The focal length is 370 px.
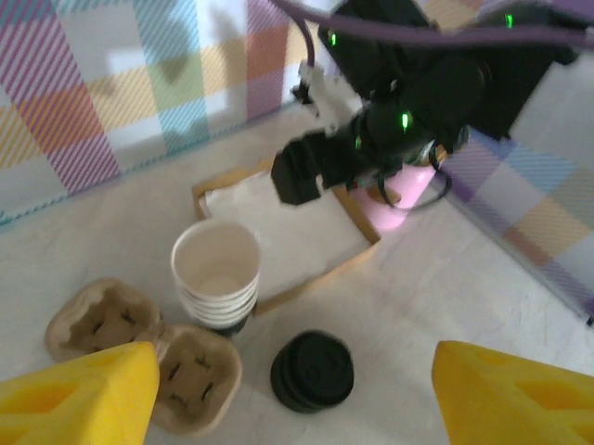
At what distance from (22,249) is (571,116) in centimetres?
63.5

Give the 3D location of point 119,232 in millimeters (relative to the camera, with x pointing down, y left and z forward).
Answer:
(13, 263, 554)

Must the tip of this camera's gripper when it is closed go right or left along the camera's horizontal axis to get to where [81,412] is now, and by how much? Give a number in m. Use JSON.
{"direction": "left", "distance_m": 0.037}

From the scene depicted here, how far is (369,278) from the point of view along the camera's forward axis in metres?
0.56

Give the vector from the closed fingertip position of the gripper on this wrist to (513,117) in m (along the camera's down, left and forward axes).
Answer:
(-0.098, -0.130, 0.119)

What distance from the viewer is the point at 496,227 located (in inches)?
27.96

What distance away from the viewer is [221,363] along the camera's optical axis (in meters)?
0.42

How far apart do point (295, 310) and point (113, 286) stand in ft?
0.79

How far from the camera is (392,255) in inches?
23.28

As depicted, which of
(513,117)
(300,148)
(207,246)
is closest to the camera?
(513,117)

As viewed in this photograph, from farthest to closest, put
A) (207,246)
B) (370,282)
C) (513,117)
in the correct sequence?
1. (370,282)
2. (207,246)
3. (513,117)

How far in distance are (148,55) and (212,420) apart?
1.576 feet

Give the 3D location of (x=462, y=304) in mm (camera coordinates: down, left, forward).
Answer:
(125, -263, 558)

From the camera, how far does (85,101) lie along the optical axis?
0.50m

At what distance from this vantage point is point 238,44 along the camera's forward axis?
0.60 meters

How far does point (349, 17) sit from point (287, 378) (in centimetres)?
35.8

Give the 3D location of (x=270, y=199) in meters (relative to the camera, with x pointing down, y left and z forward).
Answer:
(-0.038, 0.034, 0.586)

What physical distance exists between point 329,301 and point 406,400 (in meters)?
0.16

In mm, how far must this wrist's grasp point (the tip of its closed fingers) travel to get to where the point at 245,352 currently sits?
414

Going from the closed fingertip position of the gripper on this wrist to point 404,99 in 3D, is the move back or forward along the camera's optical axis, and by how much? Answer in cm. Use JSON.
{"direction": "forward", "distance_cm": 16.1}

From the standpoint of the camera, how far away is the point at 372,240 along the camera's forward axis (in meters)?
0.55

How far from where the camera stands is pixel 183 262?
14.80 inches

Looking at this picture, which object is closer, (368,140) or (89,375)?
(89,375)

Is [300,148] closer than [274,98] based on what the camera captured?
Yes

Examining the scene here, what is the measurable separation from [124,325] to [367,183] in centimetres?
33.8

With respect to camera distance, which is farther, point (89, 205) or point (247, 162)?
point (247, 162)

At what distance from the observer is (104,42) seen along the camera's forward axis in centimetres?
46.5
